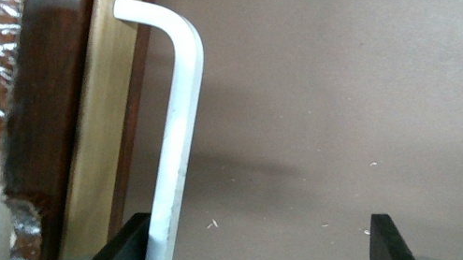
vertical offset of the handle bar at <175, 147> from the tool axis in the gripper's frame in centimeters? 4.8 cm up
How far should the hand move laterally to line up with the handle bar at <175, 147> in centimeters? 2.8 cm left
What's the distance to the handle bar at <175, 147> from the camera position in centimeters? 12.5 cm
